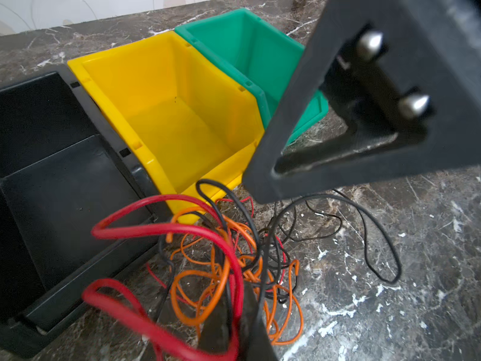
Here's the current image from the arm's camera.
Question: What is the maximum extent of the yellow bin at column 185, row 116? Reply in plain English.
Answer: 183 millimeters.

Question: What depth would a depth sensor at the camera report for the green plastic bin at column 253, row 52? Reply in plain English.
Answer: 310 millimeters from the camera.

Question: Find the distance between the black bin at column 42, row 170 and the camera. Reply in plain English.
Answer: That's 218 millimeters.

